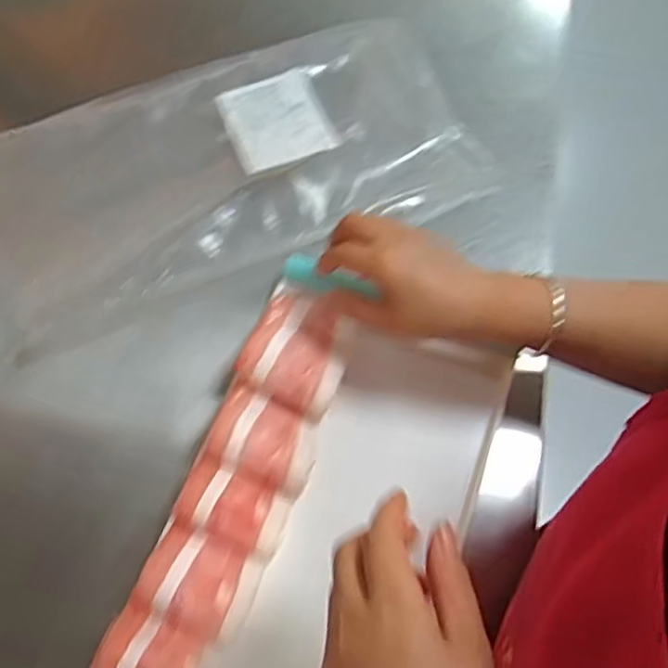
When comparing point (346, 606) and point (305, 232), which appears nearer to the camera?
point (346, 606)

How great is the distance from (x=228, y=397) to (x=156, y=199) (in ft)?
0.628

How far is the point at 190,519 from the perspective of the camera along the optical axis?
451 millimetres

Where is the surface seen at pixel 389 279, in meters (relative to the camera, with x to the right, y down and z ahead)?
(0.036, -0.035, 0.432)

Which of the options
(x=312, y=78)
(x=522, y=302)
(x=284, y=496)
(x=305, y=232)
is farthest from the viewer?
(x=312, y=78)

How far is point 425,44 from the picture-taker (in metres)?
0.618

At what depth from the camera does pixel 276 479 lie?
1.519ft

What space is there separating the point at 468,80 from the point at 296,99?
165 millimetres

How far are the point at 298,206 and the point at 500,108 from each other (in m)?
0.226

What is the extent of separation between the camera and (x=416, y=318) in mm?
430

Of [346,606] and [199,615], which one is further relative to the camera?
[199,615]

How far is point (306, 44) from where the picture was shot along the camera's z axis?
2.015 ft

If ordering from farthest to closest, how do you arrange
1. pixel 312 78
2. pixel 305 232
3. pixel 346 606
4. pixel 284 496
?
1. pixel 312 78
2. pixel 305 232
3. pixel 284 496
4. pixel 346 606

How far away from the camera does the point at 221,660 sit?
42.3 cm

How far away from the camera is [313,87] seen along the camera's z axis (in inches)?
23.35

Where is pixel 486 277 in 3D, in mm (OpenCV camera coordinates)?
(98, -36, 427)

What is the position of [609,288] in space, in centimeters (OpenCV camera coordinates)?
(17.5, -2.9, 42.1)

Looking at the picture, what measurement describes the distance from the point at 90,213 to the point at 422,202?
0.278m

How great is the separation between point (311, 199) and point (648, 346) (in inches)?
11.17

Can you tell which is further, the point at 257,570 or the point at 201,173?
the point at 201,173

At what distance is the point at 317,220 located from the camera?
1.805ft

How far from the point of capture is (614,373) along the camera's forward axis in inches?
17.00

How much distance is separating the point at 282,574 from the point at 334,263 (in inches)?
8.39
